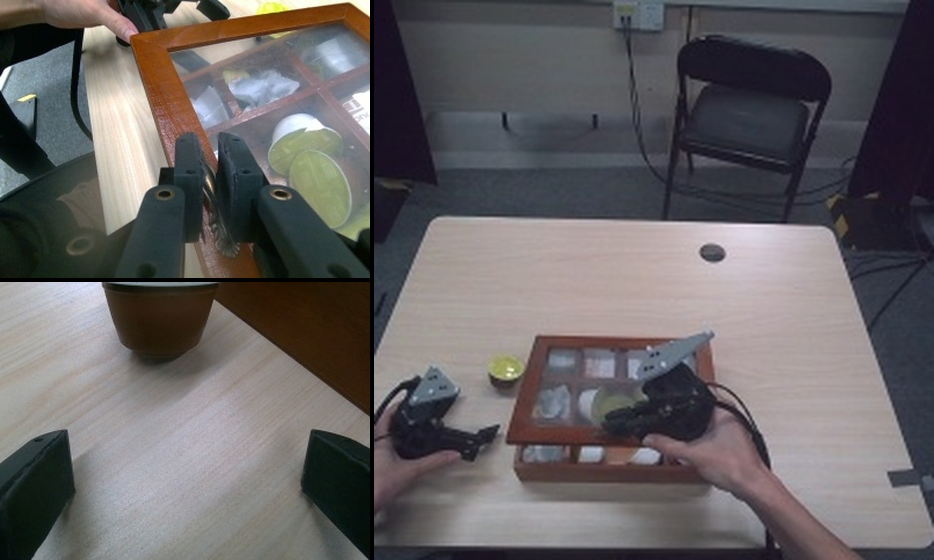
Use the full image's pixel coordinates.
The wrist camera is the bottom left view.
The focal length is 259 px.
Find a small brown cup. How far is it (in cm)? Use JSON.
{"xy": [162, 314], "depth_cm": 9.8}
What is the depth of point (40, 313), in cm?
14.6
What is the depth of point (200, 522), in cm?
9.5
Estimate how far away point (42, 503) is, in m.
0.069
